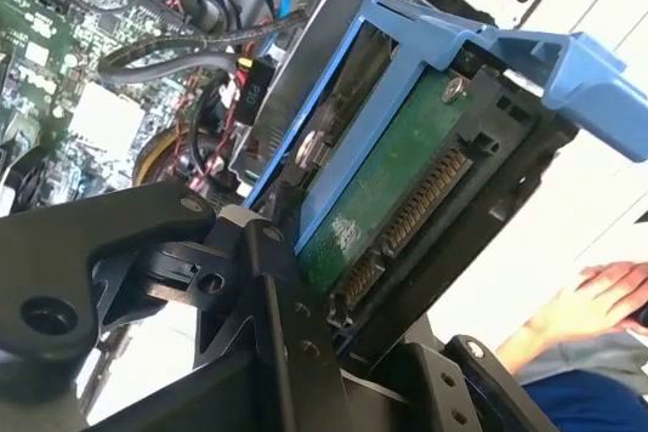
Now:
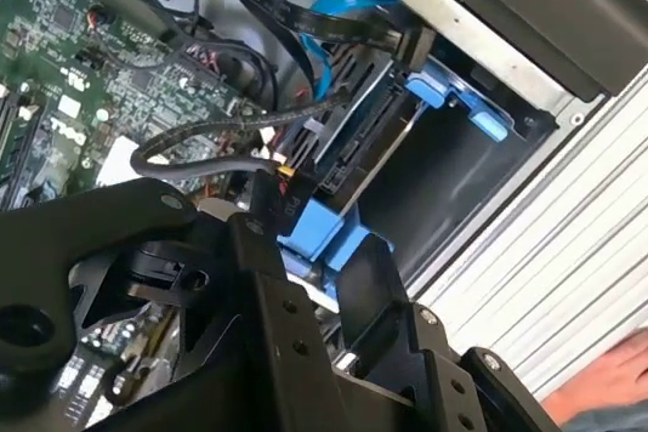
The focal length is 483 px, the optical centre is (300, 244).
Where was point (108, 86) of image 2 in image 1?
[75, 31]
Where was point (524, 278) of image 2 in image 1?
hidden
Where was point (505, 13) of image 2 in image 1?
out of view
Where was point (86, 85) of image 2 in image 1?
[53, 31]
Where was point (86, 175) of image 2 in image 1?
[58, 125]
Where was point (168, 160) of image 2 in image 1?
[138, 105]
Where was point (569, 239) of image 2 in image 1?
hidden
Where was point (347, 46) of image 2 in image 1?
out of view
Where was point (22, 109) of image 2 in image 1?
out of view
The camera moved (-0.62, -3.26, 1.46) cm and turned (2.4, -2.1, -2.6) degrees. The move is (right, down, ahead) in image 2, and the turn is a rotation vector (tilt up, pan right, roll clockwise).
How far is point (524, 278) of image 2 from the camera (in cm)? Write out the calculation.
Match in image 1: hidden, so can't triangulate
Estimated depth ≈ 41.2 cm
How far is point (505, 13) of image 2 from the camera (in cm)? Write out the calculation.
Match in image 1: out of view, so can't triangulate
Estimated depth ≈ 16.7 cm
